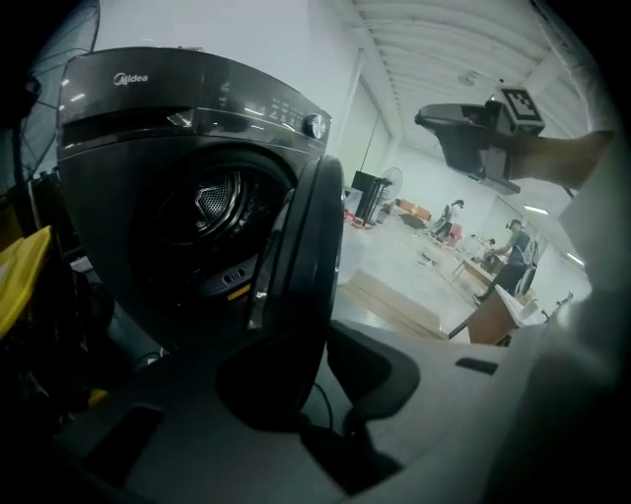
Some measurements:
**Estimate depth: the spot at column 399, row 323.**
Approximately 1.05 m.

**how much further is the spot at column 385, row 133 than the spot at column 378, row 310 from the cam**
Roughly 2.58 m.

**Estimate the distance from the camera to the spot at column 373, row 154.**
Roughly 3.70 m.

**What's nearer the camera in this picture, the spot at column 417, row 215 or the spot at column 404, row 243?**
The spot at column 404, row 243 is closer.

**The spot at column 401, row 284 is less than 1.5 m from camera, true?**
No

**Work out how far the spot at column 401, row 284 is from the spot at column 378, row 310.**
I get 1.00 m.

